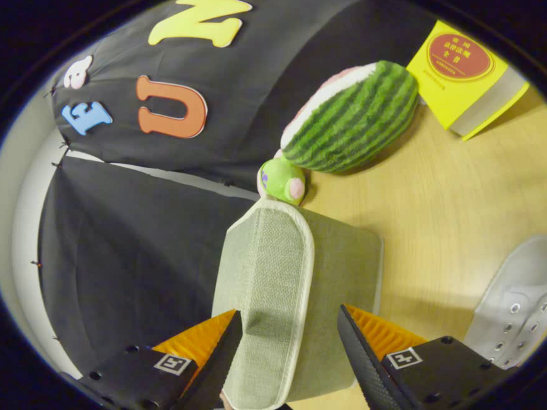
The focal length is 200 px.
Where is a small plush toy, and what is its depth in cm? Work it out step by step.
Position in the image: (282, 180)
Opposite edges: (258, 173), (307, 186)
Span in the image = √((307 − 258)² + (186 − 173)²) = 51 px
Real span ≈ 12.2 cm
Depth = focal length × real span / span in the image = 200 × 12.2 / 51 = 47.8 cm
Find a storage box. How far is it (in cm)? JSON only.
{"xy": [292, 299], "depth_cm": 15.6}
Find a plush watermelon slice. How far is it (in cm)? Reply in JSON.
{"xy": [352, 117], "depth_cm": 23.7}
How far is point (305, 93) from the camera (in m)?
0.442
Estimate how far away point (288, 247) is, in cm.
16.7
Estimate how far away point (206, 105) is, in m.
0.500
